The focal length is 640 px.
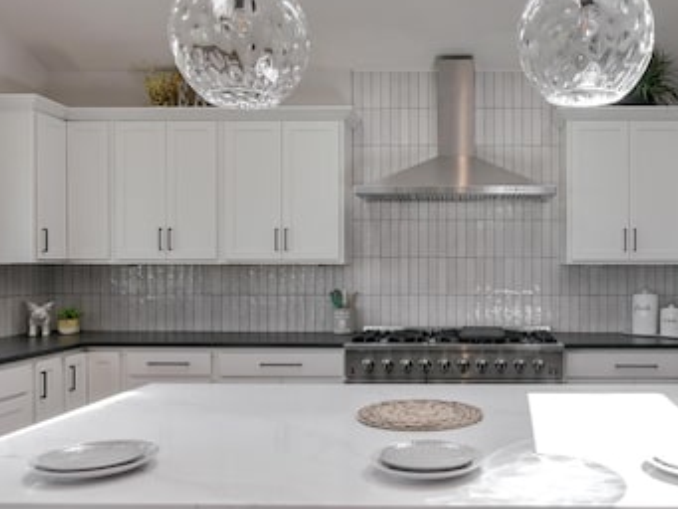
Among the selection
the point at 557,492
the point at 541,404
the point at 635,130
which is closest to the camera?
the point at 557,492

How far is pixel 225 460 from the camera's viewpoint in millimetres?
1504

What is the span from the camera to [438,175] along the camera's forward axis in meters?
4.03

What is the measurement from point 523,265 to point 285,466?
10.9ft

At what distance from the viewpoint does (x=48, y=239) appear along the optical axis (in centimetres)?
422

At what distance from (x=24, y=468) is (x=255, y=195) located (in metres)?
2.90

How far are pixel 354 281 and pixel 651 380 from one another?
204 centimetres

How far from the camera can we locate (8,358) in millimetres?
3408

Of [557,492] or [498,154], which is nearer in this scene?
[557,492]

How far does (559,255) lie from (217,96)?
126 inches

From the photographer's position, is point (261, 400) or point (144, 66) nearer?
point (261, 400)

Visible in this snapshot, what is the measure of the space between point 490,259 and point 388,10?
1774 millimetres

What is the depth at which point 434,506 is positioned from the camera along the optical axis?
3.90 feet

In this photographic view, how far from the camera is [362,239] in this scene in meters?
4.56

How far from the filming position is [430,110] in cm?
451

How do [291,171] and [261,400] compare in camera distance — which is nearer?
[261,400]

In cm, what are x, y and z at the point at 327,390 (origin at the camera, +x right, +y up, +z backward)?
(-4, -50, -233)

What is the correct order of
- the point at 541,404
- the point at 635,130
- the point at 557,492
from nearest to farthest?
the point at 557,492
the point at 541,404
the point at 635,130

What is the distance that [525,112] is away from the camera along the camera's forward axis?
14.6 ft

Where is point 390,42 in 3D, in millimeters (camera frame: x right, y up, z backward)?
(357, 1408, -4311)

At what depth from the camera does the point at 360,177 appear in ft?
15.1

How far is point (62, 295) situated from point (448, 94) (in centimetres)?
307

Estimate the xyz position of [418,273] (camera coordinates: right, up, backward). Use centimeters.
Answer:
(57, -14, -451)
